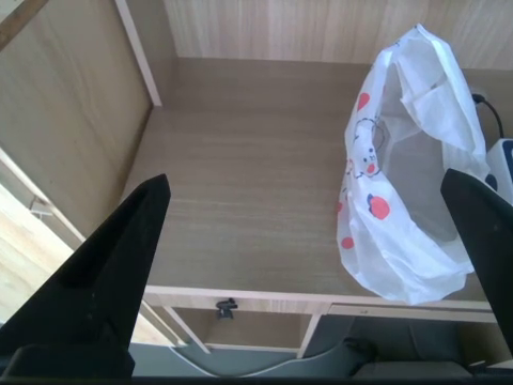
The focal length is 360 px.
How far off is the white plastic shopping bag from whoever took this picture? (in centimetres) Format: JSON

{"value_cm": 57.7}

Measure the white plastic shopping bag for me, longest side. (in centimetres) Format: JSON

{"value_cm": 33.3}

